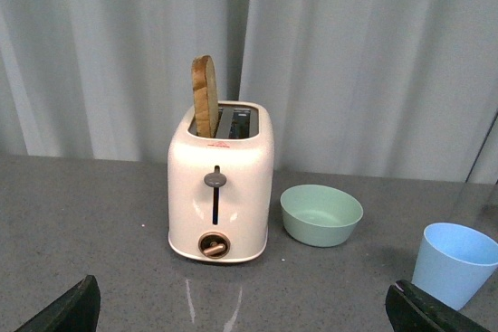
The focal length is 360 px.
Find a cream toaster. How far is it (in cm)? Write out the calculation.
Position in the image: (219, 174)
Edges: (167, 179), (270, 184)
Span in the image = √((270 - 167)² + (184 - 179)²) = 103 px
Real span ≈ 12.0 cm
Distance = focal length · real span / span in the image = 360 · 12.0 / 103 = 41.9 cm
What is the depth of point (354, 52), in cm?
60.2
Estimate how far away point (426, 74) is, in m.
0.61
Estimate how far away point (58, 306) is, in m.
0.08
